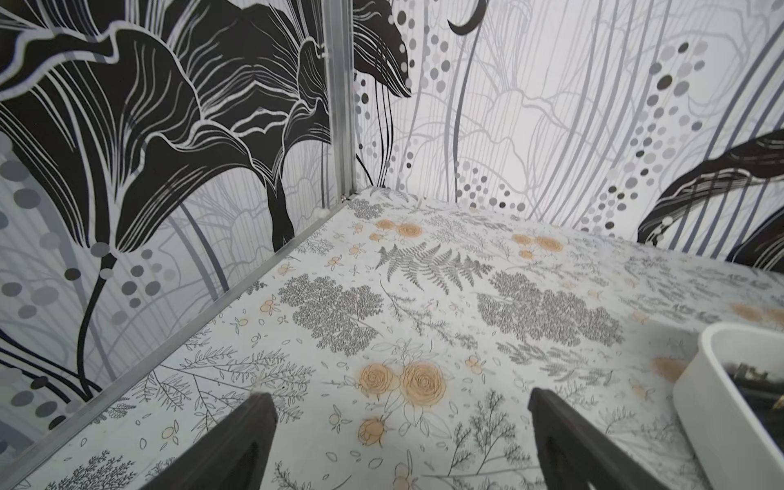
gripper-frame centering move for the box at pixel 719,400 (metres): right 0.204 / down 0.071
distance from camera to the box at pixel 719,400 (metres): 0.173
